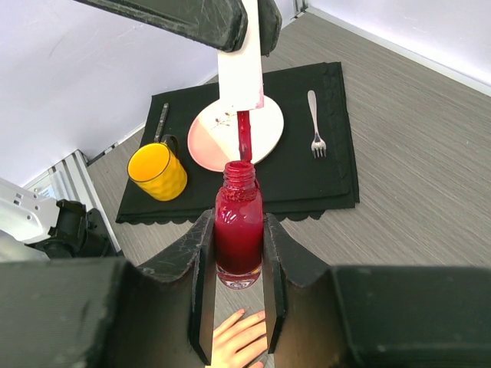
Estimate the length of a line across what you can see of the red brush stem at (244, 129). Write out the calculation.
True size: about 1.9 cm
Opposite edges: (243, 111), (246, 162)
Size in the image = sqrt((246 - 243)^2 + (162 - 111)^2) = 51 px
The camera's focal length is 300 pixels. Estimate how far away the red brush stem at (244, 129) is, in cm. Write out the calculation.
Distance from the camera = focal length * true size / size in the image = 300 * 1.9 / 51 = 11.2 cm
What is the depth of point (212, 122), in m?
0.67
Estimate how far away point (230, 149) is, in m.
0.61
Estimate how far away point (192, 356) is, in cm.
8.0
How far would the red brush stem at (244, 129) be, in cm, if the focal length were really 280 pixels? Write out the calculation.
Distance from the camera = focal length * true size / size in the image = 280 * 1.9 / 51 = 10.4 cm
